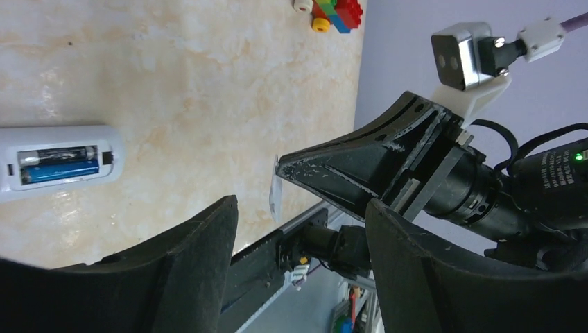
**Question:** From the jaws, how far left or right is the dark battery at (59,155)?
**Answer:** 6.3in to the left

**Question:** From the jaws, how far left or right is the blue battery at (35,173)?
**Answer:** 6.6in to the left

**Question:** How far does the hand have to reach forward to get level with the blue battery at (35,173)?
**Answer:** about 1.4in

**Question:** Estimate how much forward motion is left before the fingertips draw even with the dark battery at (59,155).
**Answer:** about 2.0in

